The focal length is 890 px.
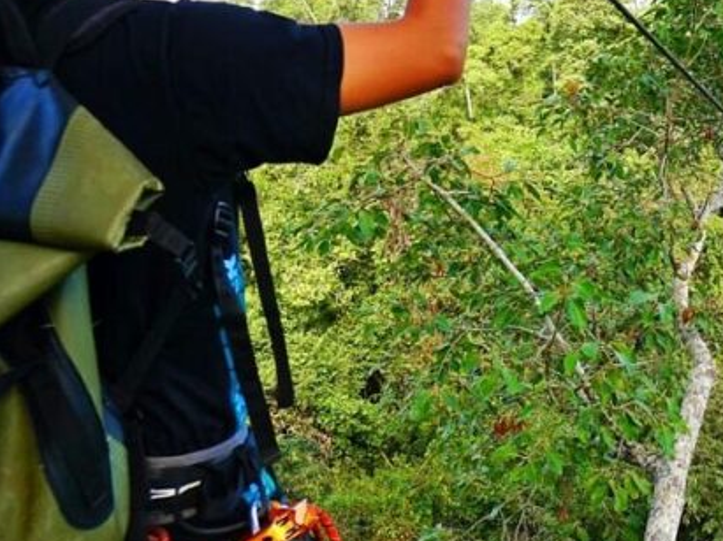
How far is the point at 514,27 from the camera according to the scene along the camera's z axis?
75.7ft

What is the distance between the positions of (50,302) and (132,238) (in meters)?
0.10

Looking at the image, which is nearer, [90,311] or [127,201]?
[127,201]

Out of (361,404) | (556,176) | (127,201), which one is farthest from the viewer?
(361,404)

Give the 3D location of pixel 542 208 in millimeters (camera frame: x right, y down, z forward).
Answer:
(1345, -464, 6485)

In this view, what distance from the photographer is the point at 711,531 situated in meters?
8.03

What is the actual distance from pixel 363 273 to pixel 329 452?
2925 millimetres

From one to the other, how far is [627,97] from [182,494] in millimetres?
4913

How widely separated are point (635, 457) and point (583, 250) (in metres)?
2.49

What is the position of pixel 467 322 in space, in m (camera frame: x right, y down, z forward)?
(0.53, 0.25, 4.38)

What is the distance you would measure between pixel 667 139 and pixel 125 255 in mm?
4928

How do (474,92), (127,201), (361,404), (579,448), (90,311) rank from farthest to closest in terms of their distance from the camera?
(474,92)
(361,404)
(579,448)
(90,311)
(127,201)

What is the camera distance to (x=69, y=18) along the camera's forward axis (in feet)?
3.39

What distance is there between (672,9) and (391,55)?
15.4 feet

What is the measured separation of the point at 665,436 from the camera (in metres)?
3.76

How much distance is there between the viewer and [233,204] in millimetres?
1207

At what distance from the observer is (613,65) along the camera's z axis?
5.53 meters

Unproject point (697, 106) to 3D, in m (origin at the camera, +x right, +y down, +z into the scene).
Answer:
(2.18, -1.08, 5.49)

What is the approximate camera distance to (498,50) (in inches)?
808

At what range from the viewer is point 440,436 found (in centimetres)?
439

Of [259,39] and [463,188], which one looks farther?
[463,188]

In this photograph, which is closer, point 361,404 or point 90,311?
point 90,311

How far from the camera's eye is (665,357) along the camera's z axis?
4.39 metres
